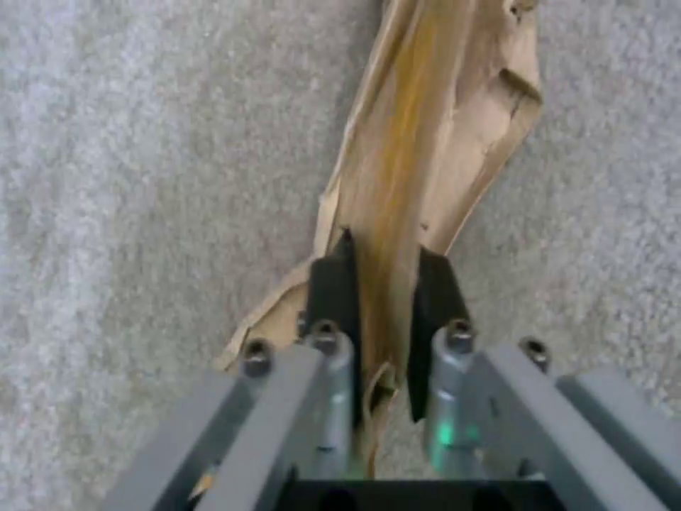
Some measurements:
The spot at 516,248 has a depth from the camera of 15 cm.
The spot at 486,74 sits 13 cm from the camera.
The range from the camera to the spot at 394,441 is 15 cm.
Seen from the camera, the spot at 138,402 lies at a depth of 15 cm.
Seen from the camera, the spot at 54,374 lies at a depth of 15 cm.
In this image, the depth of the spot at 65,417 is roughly 15 cm.
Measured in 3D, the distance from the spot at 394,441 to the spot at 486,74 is 12 cm.
